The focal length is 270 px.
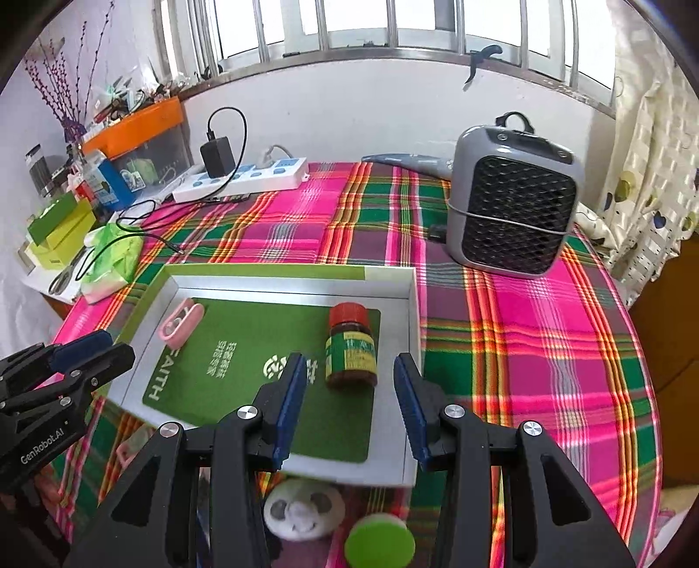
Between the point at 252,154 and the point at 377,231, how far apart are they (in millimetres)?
487

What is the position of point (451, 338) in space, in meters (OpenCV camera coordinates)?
(0.078, 0.034, 0.191)

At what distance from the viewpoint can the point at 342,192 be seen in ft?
1.171

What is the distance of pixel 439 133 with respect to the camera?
0.469m

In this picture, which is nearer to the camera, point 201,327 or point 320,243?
point 201,327

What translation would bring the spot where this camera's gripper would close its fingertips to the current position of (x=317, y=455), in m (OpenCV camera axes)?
(-0.020, 0.062, 0.013)

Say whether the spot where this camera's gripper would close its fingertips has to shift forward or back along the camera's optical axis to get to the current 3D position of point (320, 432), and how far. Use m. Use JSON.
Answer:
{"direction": "forward", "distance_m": 0.023}

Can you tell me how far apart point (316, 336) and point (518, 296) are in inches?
7.20

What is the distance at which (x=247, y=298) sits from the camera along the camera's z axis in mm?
230

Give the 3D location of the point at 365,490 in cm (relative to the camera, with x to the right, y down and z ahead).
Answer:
(1.0, 11.5, 12.6)

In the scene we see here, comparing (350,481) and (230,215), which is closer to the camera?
(350,481)

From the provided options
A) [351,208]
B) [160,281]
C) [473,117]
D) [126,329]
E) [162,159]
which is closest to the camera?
[126,329]

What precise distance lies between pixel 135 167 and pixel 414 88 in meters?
0.638

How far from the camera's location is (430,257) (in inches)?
9.86

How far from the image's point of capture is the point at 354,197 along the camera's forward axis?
1.131ft

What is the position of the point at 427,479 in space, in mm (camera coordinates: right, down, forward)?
(48, 110, 126)

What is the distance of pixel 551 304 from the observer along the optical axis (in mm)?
201

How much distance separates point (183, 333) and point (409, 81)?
56.2 cm

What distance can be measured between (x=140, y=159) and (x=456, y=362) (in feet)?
2.294

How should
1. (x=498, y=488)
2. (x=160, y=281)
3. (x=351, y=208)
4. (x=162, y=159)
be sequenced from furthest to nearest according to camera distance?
(x=162, y=159)
(x=351, y=208)
(x=160, y=281)
(x=498, y=488)

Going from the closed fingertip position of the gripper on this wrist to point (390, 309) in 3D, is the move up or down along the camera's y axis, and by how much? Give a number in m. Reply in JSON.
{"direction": "up", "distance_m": 0.023}

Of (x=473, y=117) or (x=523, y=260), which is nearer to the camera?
(x=523, y=260)

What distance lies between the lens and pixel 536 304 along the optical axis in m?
0.205

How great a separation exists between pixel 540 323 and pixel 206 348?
286 millimetres

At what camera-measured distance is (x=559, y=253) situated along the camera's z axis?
0.184 metres

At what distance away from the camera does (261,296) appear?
0.229 metres

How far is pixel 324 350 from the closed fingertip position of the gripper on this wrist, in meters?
0.065
